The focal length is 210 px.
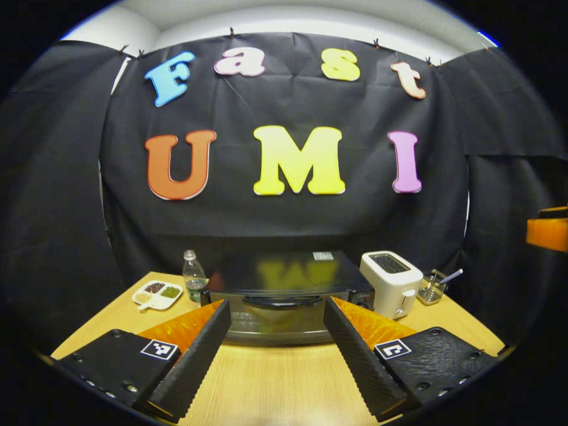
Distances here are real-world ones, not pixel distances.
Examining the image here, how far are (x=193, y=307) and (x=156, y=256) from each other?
0.354 metres

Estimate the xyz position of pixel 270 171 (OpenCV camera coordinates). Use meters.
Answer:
(-0.045, -0.164, 0.694)

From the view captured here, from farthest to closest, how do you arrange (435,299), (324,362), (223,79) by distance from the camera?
(223,79) → (435,299) → (324,362)

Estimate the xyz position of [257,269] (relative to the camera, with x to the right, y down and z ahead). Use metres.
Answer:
(-0.054, 0.131, 0.403)

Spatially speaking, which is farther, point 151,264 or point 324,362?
point 151,264

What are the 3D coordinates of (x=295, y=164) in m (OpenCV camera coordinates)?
(0.039, -0.194, 0.698)

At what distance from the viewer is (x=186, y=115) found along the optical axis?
64.5 cm

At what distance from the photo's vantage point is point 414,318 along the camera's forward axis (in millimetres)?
393

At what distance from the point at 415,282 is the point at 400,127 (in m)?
0.685

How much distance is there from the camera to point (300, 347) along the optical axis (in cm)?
35.4

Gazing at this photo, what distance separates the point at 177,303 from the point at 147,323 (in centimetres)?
12.9

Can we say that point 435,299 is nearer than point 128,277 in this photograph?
Yes

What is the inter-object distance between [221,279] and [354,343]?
319 millimetres

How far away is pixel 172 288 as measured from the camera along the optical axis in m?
0.533

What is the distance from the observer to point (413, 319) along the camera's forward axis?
390mm

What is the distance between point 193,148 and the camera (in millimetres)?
662

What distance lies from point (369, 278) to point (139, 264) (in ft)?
2.882

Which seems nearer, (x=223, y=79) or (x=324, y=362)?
(x=324, y=362)

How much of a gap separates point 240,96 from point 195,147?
11.15 inches

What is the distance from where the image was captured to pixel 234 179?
686mm

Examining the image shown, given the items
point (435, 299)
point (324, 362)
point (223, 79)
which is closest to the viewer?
point (324, 362)

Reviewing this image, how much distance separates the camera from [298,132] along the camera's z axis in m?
0.695

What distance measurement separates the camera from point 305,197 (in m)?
0.704
